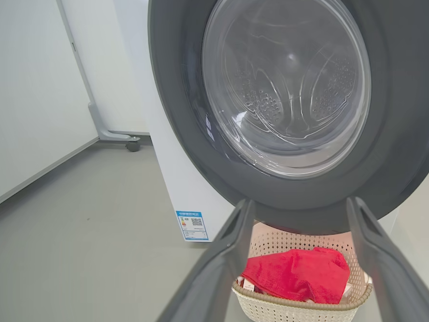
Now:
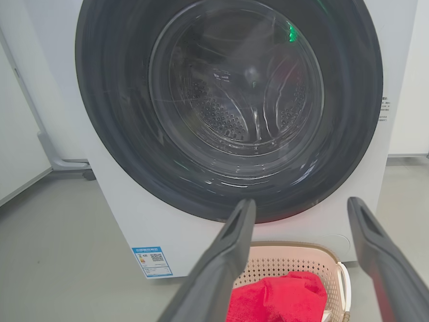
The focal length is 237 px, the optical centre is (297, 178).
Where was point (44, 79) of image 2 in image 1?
[99, 53]
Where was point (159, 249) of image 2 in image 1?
[200, 214]
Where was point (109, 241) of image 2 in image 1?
[151, 206]
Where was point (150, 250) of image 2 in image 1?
[192, 214]
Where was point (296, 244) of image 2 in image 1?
hidden
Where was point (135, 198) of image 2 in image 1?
[182, 166]
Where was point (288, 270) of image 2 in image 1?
[314, 246]
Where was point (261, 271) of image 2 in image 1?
[288, 244]
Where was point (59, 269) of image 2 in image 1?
[108, 226]
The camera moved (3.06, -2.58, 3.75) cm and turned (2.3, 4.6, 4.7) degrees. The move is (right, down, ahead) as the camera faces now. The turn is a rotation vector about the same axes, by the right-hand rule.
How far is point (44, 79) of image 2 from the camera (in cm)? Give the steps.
Match in image 1: (99, 53)
Lens distortion: too large to triangulate
Depth ~ 77.0 cm
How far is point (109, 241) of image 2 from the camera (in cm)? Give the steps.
Match in image 1: (151, 206)
Lens distortion: too large to triangulate
Depth ~ 68.8 cm
